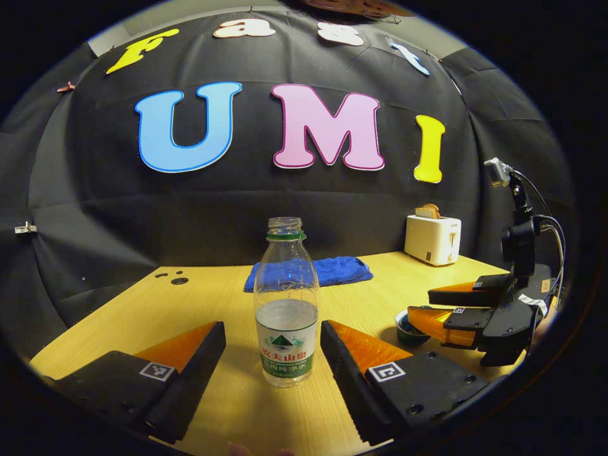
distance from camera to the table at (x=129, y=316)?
25.6 centimetres

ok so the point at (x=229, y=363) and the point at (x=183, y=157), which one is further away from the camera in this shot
the point at (x=183, y=157)

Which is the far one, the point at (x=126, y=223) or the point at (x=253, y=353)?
the point at (x=126, y=223)

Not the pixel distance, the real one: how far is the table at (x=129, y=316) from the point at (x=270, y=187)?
49.1 centimetres

